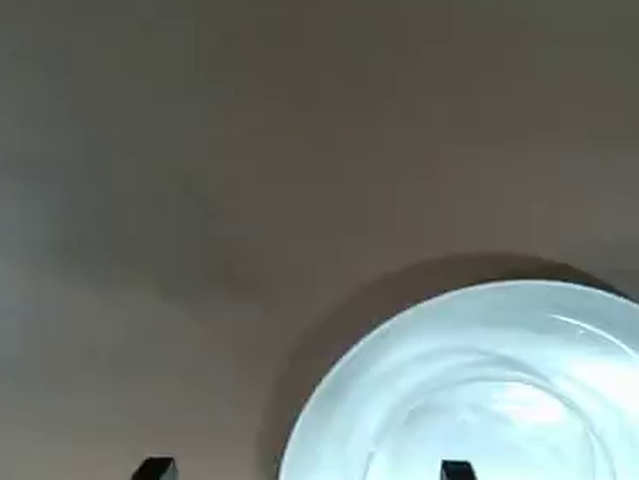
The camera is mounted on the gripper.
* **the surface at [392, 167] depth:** 9.9 in
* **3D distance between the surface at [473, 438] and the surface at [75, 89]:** 8.1 in
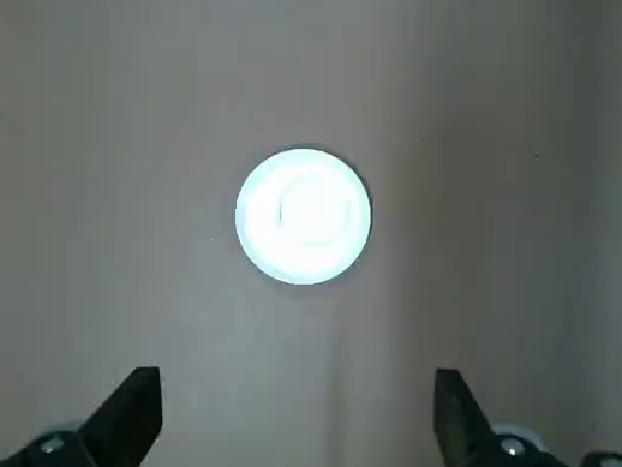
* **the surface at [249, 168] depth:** 25.9 in
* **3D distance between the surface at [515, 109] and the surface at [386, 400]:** 17.6 in
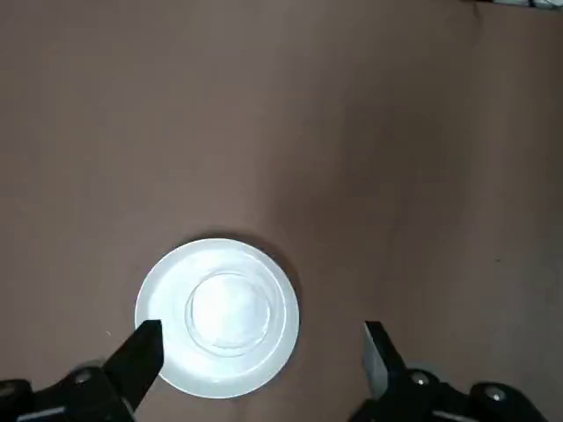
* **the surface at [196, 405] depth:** 15.8 in
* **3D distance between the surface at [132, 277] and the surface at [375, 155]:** 12.4 in
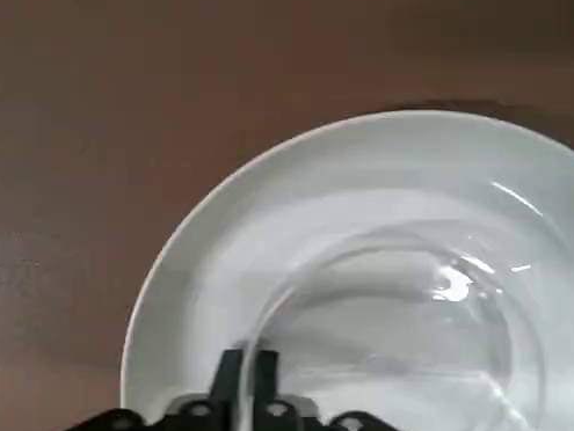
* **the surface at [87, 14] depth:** 5.7 in
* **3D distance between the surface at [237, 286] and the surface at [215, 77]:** 2.8 in
